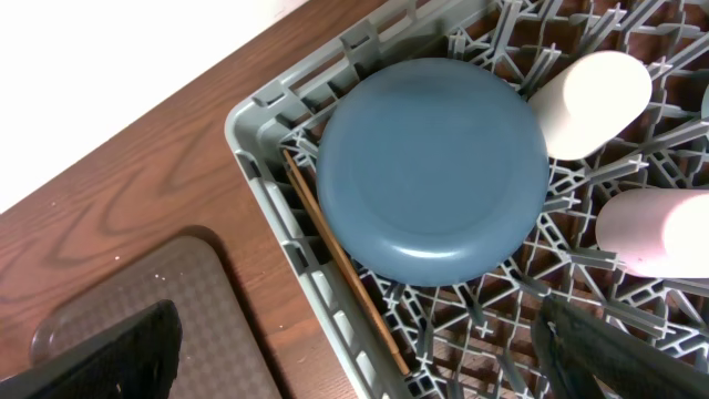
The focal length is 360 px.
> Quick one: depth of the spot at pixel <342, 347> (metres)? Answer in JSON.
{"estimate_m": 0.287}
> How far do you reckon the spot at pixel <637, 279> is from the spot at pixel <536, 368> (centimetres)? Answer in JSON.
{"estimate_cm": 12.2}
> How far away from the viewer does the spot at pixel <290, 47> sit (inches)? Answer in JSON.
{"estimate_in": 17.1}
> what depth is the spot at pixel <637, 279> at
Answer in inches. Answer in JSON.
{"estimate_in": 12.7}
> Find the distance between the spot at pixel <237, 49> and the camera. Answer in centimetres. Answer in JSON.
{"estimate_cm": 44.9}
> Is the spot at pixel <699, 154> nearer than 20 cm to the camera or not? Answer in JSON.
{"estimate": false}
